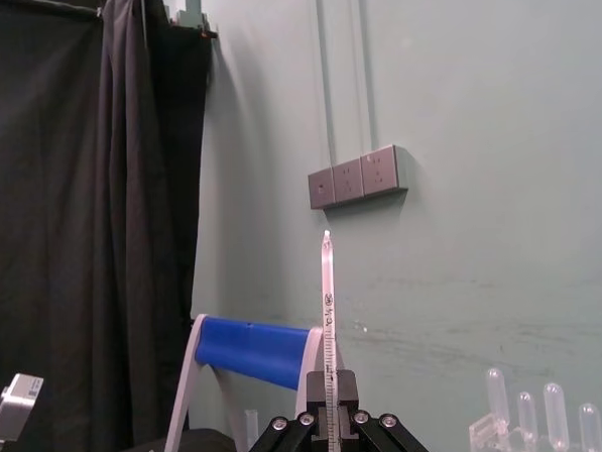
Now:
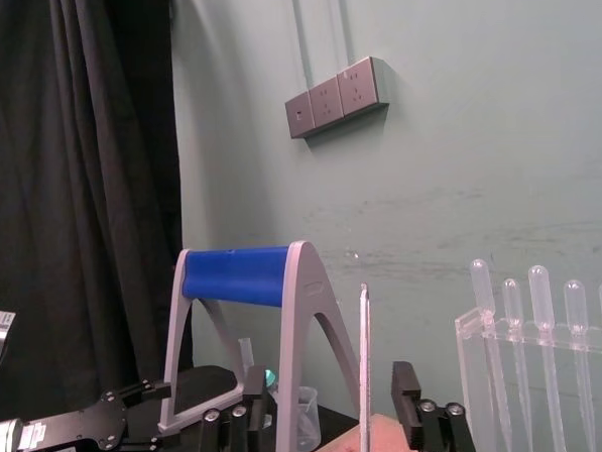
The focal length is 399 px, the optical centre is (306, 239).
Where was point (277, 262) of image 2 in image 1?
[296, 345]
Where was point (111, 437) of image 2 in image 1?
out of view
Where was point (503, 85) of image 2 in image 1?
[518, 186]
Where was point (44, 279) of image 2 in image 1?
[53, 321]
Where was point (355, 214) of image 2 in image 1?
[367, 288]
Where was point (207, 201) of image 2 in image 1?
[220, 256]
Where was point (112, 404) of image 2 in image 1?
out of view
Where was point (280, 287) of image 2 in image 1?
[298, 370]
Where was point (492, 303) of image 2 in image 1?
[507, 414]
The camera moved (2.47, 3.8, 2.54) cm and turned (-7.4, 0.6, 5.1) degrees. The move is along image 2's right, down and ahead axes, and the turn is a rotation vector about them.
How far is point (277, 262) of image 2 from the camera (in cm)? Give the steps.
Same point in image 1: (296, 345)
Lens distortion: small
Without the rotation = (296, 345) rotated by (7.4, -0.6, -5.1) degrees = (299, 292)
Shift in y = 292 - 262 = 30 px
Pixels from centre = 292 - 239 = 53 px
Depth = (focal length * move down - pixels from centre * move ahead) / shift = (399 * 3.8 - 53 * 2.54) / 30 = (1516.2 - 134.62) / 30 = 1381.58 / 30 = 46.1 cm
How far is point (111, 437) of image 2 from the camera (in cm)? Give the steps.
Same point in image 1: out of view, so can't triangulate
Depth ~ 39.9 cm
